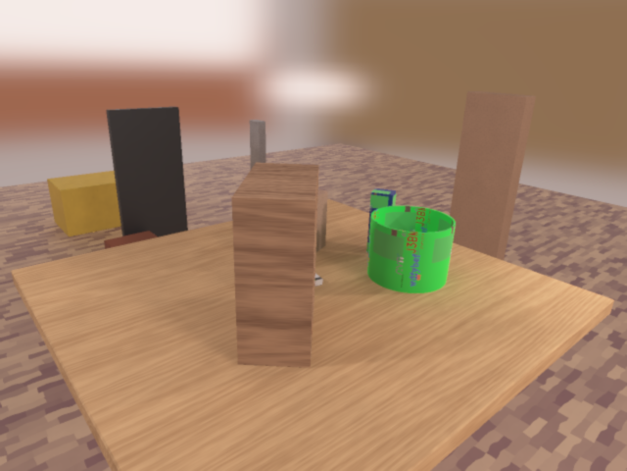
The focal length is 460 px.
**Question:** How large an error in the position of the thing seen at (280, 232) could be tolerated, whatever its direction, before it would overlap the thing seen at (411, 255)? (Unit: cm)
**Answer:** 13

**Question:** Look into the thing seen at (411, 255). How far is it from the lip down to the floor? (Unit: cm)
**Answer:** 11

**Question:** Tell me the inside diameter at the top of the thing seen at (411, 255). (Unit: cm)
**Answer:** 15

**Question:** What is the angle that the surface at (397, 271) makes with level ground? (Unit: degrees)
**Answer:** 89

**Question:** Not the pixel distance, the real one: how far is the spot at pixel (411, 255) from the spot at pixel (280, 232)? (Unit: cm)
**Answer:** 33

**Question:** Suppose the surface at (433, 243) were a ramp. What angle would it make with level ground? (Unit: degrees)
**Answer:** 90

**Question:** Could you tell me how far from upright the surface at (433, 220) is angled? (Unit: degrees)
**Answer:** 0

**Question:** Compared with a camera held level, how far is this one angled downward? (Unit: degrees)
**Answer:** 21

